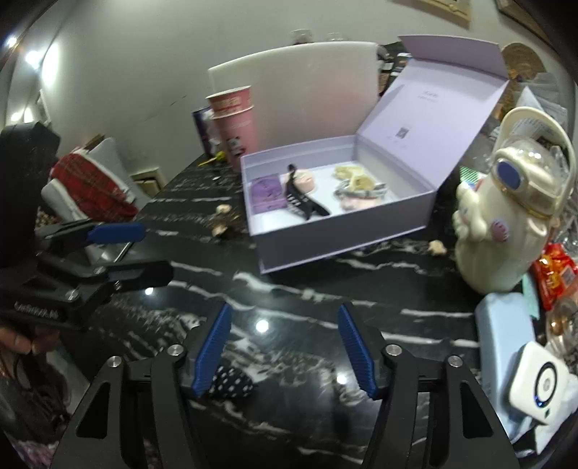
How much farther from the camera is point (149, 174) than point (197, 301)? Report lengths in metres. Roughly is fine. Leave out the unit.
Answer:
0.71
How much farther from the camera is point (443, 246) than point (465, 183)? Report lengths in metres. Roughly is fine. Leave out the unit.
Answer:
0.04
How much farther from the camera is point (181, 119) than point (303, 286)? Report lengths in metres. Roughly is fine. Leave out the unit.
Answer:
0.47
